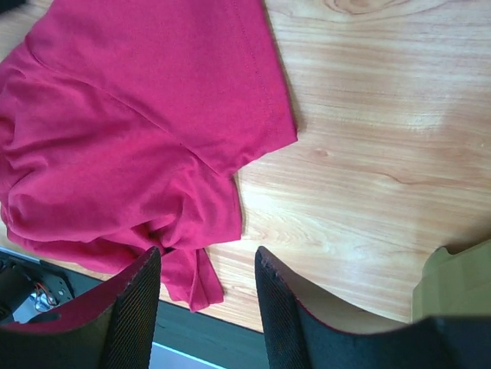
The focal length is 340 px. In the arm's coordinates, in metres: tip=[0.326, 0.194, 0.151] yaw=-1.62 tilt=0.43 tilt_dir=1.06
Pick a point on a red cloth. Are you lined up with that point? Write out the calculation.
Red cloth: at (113, 127)
Going straight down, the gripper lands at: (275, 133)
Offset right in the image ~ -0.134 m
Offset up in the image ~ -0.016 m
Image right, in the arm's axes = (cos(yaw), sin(yaw)) = (cos(-1.62), sin(-1.62)) = (-0.049, -0.999)
Image up, in the arm's axes = (-sin(yaw), cos(yaw)) = (0.999, -0.049)
Move = offset right * image right + offset up * image up = -0.134 * (-0.049, -0.999) + (-0.016) * (0.999, -0.049) = (-0.009, 0.135) m
Target = tip + move = (0.326, 0.194) + (-0.009, 0.135) = (0.317, 0.329) m
Length of the move = sqrt((-0.009)**2 + 0.135**2) = 0.135 m
Lined up (within 0.02 m)? 0.135 >= 0.02, so no
